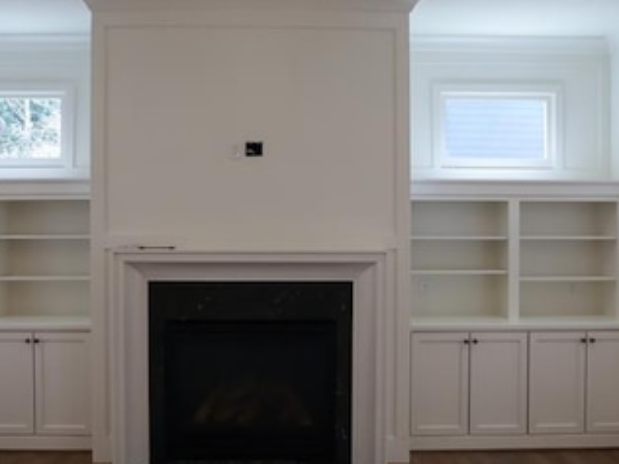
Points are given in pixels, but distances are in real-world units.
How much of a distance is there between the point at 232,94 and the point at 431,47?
1.70 metres

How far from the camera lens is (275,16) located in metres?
3.86

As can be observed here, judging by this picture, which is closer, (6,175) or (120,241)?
(120,241)

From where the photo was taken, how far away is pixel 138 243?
12.3 feet

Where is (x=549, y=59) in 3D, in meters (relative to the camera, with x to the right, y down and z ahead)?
(1.77, -1.26, 4.80)

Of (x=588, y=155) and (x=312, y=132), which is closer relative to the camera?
(x=312, y=132)

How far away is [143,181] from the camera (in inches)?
149

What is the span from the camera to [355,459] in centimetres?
371

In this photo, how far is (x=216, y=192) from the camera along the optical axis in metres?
3.81

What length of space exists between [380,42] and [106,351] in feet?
8.30

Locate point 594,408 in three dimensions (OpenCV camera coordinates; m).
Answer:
(1.93, 1.20, 4.23)

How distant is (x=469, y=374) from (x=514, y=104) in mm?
2082

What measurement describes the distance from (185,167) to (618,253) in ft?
10.1

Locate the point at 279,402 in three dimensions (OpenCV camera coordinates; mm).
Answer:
(-192, 1068, 3816)

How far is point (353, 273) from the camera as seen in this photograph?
3.77m

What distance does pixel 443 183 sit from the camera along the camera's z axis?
4333mm

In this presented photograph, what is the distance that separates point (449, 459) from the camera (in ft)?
13.0

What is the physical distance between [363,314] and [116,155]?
70.3 inches

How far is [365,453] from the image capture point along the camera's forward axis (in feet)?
12.2

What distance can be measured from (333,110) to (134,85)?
1224 millimetres

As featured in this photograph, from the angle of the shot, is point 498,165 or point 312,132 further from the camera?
point 498,165
